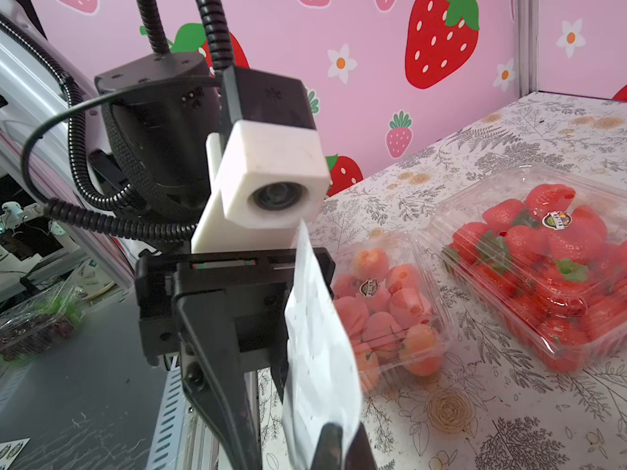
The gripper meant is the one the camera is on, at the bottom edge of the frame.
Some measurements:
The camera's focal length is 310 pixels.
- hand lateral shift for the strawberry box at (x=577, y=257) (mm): right: 205
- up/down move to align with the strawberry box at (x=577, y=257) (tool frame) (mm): down: 29
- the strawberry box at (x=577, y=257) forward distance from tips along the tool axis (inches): 7.3
